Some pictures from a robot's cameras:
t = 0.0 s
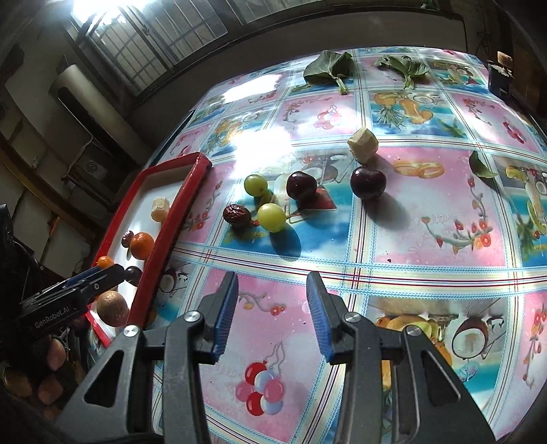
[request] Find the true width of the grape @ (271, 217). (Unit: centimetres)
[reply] I'd say 2.4 cm.
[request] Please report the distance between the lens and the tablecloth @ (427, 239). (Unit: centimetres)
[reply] I'd estimate 12.7 cm.
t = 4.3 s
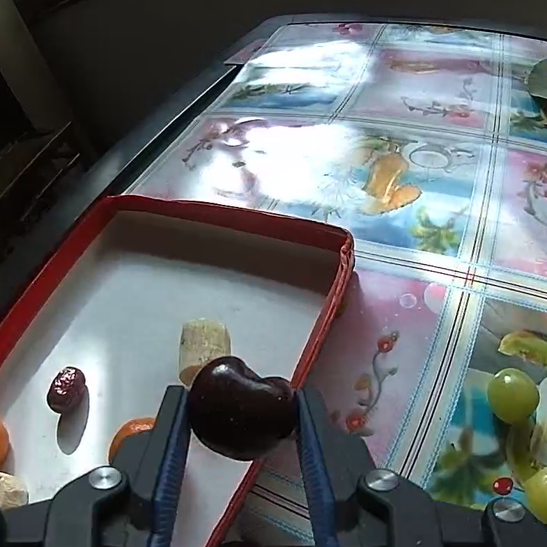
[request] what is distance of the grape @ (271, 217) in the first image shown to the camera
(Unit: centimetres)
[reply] Close to 17.6 cm.
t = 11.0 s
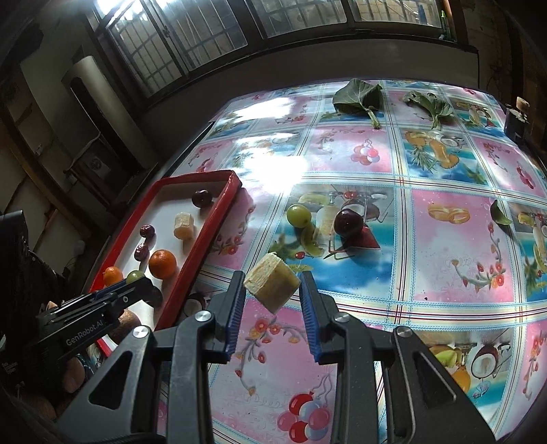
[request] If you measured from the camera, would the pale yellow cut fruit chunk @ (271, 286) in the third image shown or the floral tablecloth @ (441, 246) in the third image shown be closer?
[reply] That's the pale yellow cut fruit chunk.
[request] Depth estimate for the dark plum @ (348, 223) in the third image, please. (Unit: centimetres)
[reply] Close to 17.7 cm.
